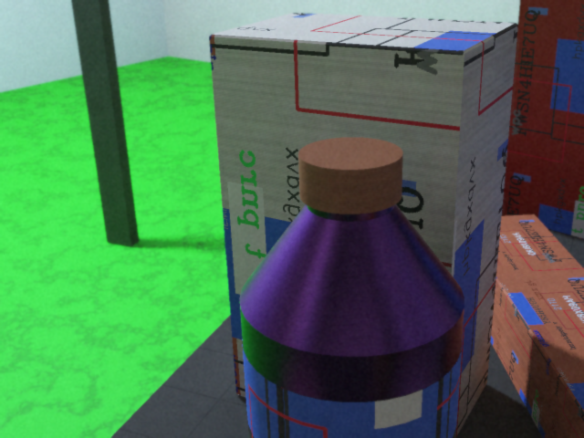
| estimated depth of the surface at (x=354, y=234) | 20.4cm. |
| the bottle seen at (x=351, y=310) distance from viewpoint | 19.9cm. |
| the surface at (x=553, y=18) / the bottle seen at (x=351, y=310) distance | 34.7cm. |
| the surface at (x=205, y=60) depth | 436.3cm. |
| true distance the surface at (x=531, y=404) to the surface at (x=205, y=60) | 420.8cm. |
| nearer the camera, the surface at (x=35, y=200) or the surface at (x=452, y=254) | The surface at (x=452, y=254). |
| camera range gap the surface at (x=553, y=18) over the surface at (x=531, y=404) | 13.9cm. |
